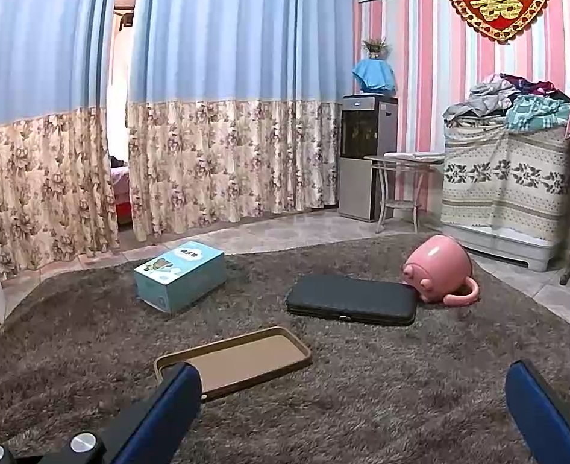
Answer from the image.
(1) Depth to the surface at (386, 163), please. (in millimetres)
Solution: approximately 2748 millimetres
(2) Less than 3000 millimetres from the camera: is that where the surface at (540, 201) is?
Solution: yes
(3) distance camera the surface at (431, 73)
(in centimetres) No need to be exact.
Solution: approximately 258 centimetres
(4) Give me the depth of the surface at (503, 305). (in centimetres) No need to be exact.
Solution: approximately 40 centimetres
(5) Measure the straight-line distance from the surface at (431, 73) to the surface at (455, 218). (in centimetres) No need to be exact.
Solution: approximately 126 centimetres
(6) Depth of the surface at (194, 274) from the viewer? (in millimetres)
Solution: approximately 466 millimetres
